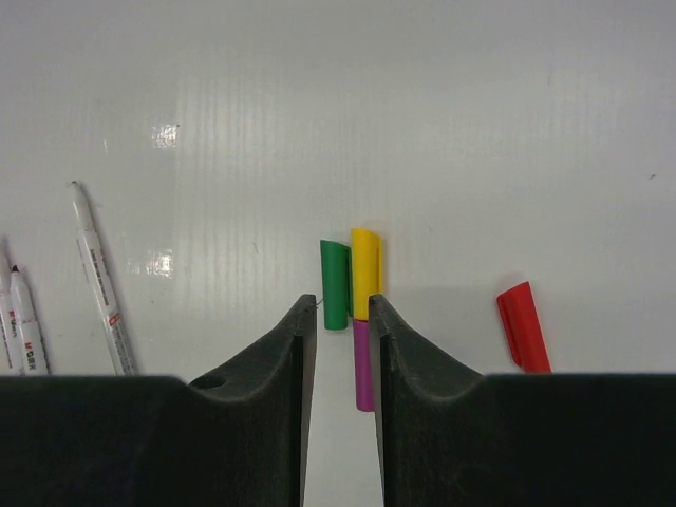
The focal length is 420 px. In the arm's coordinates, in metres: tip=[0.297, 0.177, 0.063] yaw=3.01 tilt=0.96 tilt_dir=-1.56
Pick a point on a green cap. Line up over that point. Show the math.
Green cap: at (336, 277)
Going straight down, the gripper lands at: (361, 298)
Gap right in the image ≈ -0.011 m
Gap up in the image ≈ 0.010 m
Image right, in the arm's axes = (cos(yaw), sin(yaw)) = (cos(3.01), sin(3.01)) = (-0.991, 0.131)
Image up, in the arm's axes = (-sin(yaw), cos(yaw)) = (-0.131, -0.991)
Move = gap right · image right + gap up · image up = -0.011 · (-0.991, 0.131) + 0.010 · (-0.131, -0.991) = (0.010, -0.011) m
Target = tip + move = (0.297, 0.177) + (0.010, -0.011) = (0.307, 0.166) m
Distance to move = √(0.010² + (-0.011)²) = 0.015 m
Already lined up (within 0.02 m)? 0.015 < 0.02, so yes
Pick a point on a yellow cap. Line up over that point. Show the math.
Yellow cap: at (367, 243)
Going straight down, the gripper lands at: (361, 298)
Gap right in the image ≈ 0.004 m
Gap up in the image ≈ 0.025 m
Image right, in the arm's axes = (cos(yaw), sin(yaw)) = (cos(3.01), sin(3.01)) = (-0.991, 0.131)
Image up, in the arm's axes = (-sin(yaw), cos(yaw)) = (-0.131, -0.991)
Move = gap right · image right + gap up · image up = 0.004 · (-0.991, 0.131) + 0.025 · (-0.131, -0.991) = (-0.007, -0.024) m
Target = tip + move = (0.297, 0.177) + (-0.007, -0.024) = (0.290, 0.153) m
Distance to move = √((-0.007)² + (-0.024)²) = 0.025 m
Already lined up (within 0.02 m)? 0.025 ≥ 0.02, so no
